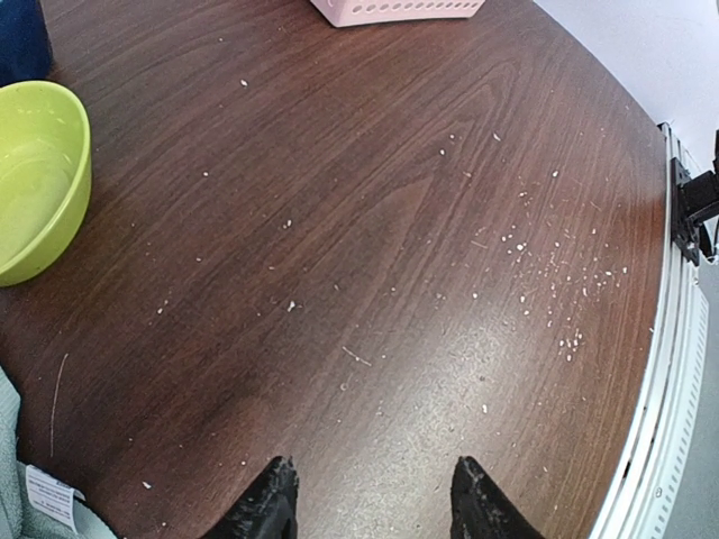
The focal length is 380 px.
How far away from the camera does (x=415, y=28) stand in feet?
1.018

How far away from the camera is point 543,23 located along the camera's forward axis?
0.434 meters

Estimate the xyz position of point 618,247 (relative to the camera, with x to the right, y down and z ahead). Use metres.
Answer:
(0.246, -0.033, 0.317)

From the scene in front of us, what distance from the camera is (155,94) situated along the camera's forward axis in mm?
203

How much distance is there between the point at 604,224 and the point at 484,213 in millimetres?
158

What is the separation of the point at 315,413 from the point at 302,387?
15 mm

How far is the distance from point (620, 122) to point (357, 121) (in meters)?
0.408

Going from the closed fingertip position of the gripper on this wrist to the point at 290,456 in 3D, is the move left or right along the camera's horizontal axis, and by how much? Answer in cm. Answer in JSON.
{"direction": "left", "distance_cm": 4.1}

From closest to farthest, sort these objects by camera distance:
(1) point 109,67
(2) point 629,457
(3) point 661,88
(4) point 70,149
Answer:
1. (4) point 70,149
2. (1) point 109,67
3. (2) point 629,457
4. (3) point 661,88

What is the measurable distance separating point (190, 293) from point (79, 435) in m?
0.096

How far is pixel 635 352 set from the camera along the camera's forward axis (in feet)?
0.939

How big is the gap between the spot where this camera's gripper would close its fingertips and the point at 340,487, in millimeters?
101

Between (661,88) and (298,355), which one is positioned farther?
(661,88)

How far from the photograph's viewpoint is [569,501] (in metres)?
0.219

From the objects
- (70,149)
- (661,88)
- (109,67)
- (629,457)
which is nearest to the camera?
(70,149)

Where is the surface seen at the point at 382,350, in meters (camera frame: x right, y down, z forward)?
(0.008, 0.039, 0.207)

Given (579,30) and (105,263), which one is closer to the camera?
(105,263)

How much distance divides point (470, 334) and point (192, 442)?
171 mm

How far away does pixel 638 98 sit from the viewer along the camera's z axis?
0.483 meters

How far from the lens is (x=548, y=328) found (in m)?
0.253

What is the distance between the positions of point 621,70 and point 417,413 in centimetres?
63.9

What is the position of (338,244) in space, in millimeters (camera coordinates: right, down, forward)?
(-17, -21, 216)

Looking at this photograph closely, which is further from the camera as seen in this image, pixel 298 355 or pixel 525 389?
pixel 525 389

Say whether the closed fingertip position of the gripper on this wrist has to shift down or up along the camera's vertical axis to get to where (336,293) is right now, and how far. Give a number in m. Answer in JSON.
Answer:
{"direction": "up", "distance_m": 0.046}

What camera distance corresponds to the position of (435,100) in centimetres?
28.3

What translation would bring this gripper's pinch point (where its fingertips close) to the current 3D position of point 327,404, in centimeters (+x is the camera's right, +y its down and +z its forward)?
(-2.2, 1.1, 9.5)

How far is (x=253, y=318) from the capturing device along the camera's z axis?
0.188m
